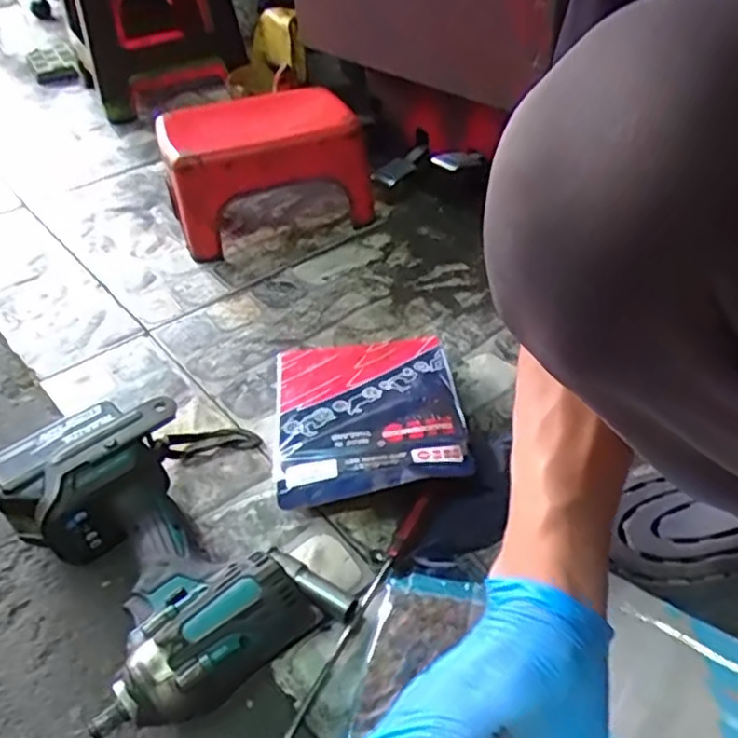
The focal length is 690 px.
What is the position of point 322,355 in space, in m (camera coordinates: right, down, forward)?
(-0.045, -0.013, 0.672)

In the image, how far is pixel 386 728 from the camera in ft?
0.944

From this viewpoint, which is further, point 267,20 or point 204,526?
point 267,20

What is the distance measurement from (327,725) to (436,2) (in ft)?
2.212

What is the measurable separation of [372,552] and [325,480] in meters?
0.065

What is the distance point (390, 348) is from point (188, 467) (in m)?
0.221

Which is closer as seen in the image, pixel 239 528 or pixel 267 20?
pixel 239 528

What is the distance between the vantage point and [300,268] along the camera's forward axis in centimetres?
84.1

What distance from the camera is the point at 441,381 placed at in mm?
625

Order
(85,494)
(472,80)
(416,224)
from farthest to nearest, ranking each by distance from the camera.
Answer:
1. (416,224)
2. (472,80)
3. (85,494)

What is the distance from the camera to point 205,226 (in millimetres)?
813

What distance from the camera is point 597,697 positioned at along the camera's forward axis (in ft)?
0.960

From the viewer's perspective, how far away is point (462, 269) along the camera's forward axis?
821 mm

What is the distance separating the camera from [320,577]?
500 millimetres

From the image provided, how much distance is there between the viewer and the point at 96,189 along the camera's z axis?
1030 mm

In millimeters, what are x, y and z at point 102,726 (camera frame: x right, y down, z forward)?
(-161, 216, 418)

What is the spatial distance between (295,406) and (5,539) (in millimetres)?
259

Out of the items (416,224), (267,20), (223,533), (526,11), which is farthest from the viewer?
(267,20)

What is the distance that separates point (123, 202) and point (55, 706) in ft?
2.410

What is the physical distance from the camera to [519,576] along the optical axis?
0.330 meters

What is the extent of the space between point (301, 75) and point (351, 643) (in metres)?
0.828

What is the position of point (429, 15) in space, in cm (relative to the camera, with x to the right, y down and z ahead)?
(6.4, -37.4, 73.1)

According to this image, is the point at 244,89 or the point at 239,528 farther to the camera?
the point at 244,89
